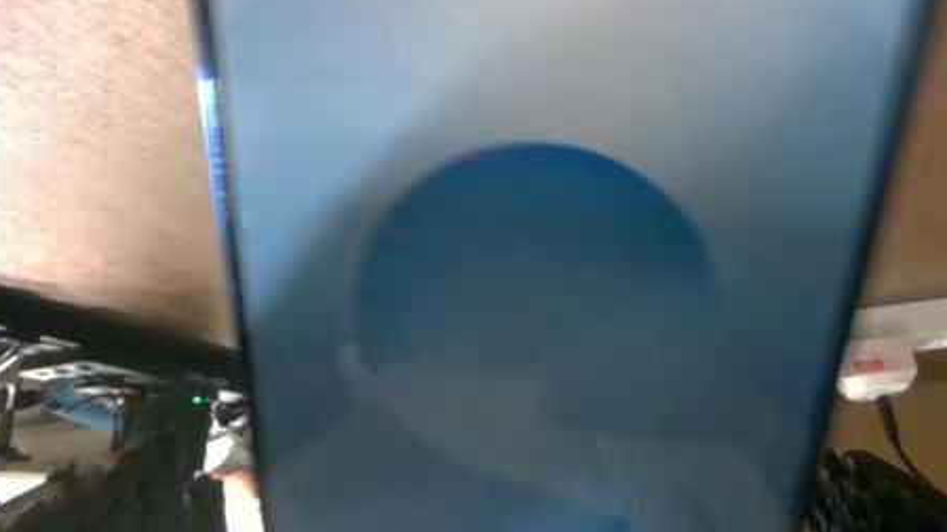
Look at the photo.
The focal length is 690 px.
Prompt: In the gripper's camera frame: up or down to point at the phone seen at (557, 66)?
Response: Up

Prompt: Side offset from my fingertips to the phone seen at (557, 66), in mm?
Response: Right by 5 millimeters

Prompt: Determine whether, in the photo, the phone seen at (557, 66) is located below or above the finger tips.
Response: Above

